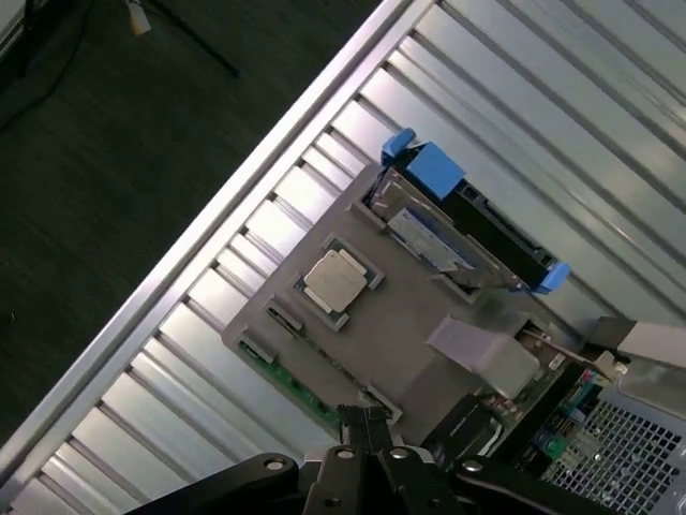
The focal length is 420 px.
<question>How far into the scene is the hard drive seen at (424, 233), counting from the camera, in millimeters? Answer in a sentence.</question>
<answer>The distance from the camera to the hard drive seen at (424, 233) is 283 millimeters.</answer>
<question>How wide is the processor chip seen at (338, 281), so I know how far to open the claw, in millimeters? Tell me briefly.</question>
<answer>The processor chip seen at (338, 281) is roughly 44 millimeters across.</answer>
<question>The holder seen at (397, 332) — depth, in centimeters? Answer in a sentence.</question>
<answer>The distance from the camera to the holder seen at (397, 332) is 37.2 centimeters.</answer>
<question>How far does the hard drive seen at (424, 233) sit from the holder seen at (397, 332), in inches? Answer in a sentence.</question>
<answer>As the crow flies, the holder seen at (397, 332) to the hard drive seen at (424, 233) is 4.7 inches.</answer>
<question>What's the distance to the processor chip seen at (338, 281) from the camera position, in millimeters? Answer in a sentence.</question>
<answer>The distance between the lens and the processor chip seen at (338, 281) is 359 millimeters.</answer>
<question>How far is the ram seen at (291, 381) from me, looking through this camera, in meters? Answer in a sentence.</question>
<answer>The ram seen at (291, 381) has a depth from the camera of 0.356 meters.</answer>
